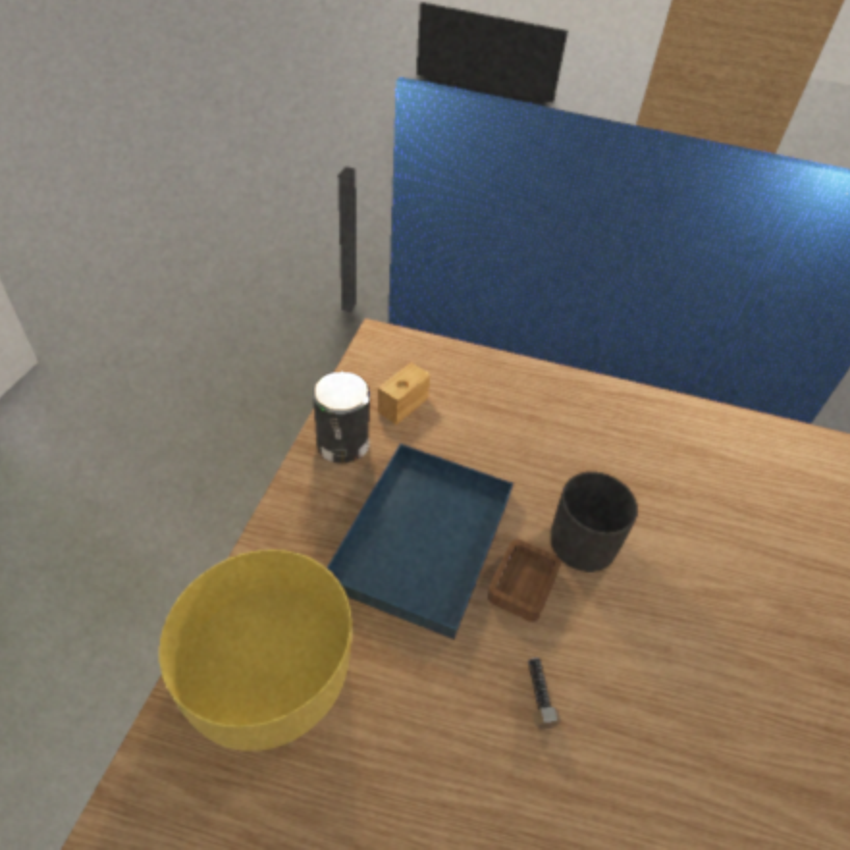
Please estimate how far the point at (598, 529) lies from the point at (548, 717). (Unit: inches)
10.7
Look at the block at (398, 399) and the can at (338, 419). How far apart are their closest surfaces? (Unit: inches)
1.7
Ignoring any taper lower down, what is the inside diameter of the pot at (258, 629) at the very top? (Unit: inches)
7.1
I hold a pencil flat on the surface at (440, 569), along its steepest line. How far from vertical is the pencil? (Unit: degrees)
90
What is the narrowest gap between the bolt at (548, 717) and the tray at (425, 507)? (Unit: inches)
3.4
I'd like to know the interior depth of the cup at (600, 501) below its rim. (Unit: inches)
3.4
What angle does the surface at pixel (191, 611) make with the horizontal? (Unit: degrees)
87
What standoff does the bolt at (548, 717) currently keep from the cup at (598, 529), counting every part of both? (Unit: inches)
5.3
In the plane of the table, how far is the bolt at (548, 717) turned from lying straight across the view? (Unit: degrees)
84
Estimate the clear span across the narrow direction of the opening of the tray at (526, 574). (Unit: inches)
2.1
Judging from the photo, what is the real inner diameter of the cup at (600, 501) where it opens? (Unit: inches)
3.5
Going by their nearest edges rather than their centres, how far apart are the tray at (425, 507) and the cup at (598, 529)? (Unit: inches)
2.6
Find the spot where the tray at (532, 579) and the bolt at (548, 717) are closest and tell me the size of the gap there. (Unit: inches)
2.0
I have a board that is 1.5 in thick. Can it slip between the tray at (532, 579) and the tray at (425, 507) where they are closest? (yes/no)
No
